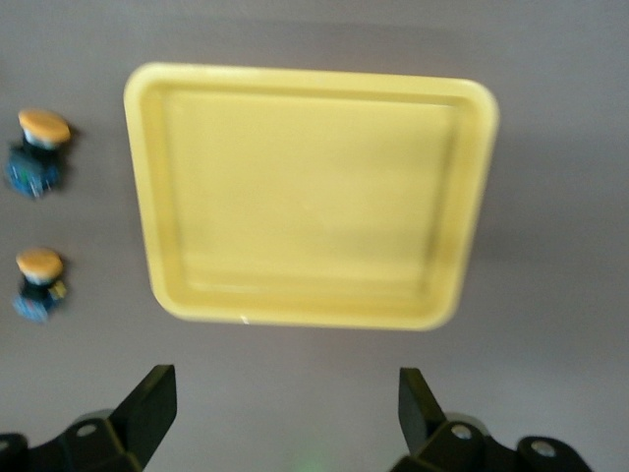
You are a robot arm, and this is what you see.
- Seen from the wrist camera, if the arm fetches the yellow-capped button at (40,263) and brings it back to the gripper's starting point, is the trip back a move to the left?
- no
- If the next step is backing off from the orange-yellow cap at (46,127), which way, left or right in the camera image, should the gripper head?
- right
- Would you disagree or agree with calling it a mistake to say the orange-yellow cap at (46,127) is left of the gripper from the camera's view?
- disagree
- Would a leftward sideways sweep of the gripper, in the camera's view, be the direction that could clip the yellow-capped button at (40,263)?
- yes
